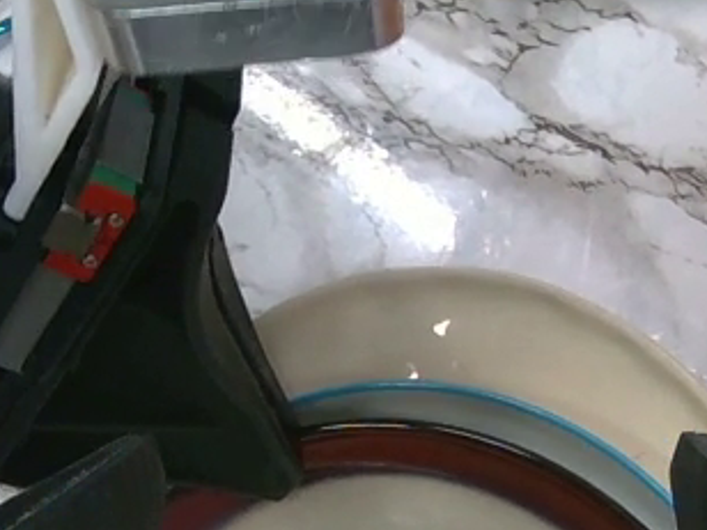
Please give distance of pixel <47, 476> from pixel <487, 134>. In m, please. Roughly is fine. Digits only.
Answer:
0.19
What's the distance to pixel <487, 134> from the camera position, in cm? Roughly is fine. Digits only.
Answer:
33
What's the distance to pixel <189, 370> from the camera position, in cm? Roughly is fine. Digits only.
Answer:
20
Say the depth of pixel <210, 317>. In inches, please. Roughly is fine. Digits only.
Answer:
8
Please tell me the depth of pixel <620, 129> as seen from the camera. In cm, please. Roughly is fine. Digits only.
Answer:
32
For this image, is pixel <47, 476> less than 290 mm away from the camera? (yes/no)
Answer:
yes
